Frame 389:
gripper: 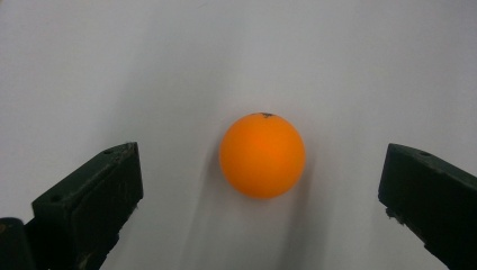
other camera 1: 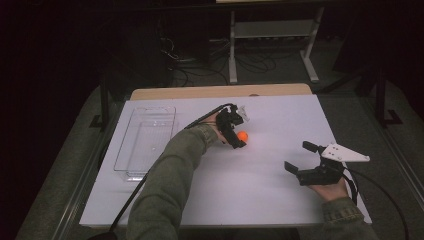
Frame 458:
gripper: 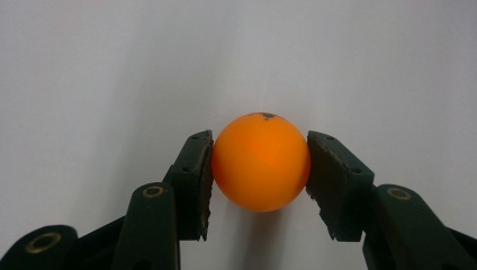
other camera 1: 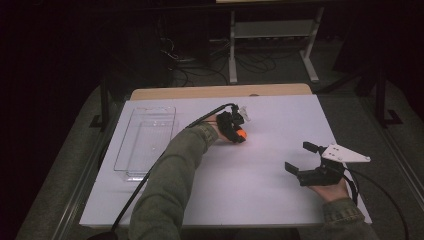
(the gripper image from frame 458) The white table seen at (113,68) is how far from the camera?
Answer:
16.6cm.
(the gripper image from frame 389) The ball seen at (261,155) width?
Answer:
3.9cm.
